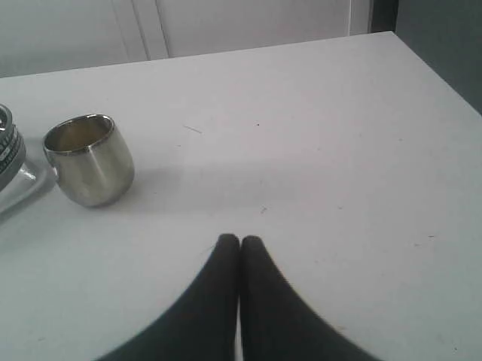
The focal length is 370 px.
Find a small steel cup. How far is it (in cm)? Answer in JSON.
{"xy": [89, 157], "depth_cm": 33.9}
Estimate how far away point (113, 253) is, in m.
0.334
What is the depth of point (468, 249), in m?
0.290
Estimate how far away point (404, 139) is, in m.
0.412
